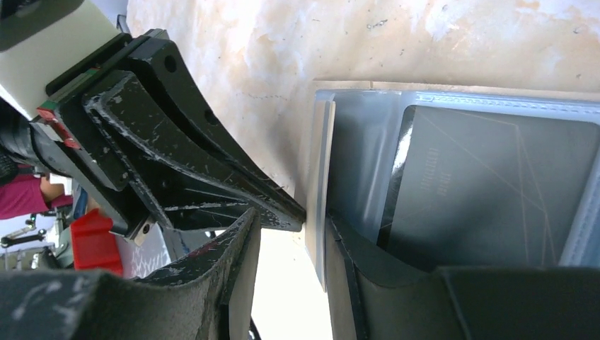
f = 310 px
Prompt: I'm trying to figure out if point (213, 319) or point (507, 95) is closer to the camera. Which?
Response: point (213, 319)

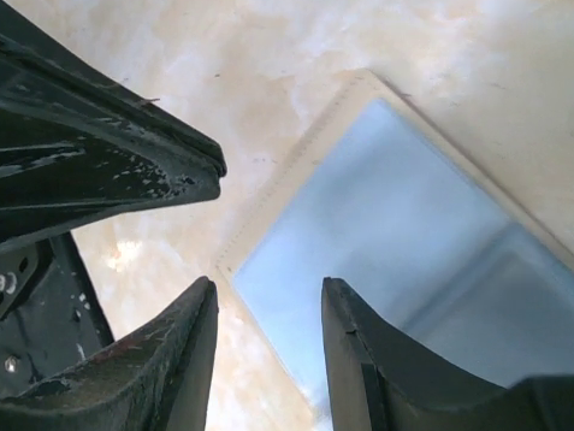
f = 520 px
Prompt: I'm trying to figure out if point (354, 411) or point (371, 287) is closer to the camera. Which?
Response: point (354, 411)

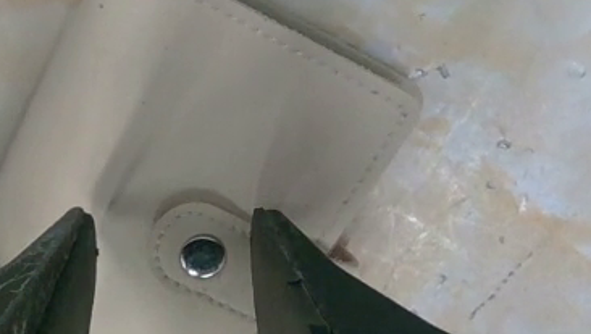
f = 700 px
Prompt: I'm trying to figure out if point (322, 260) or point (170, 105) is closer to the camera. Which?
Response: point (322, 260)

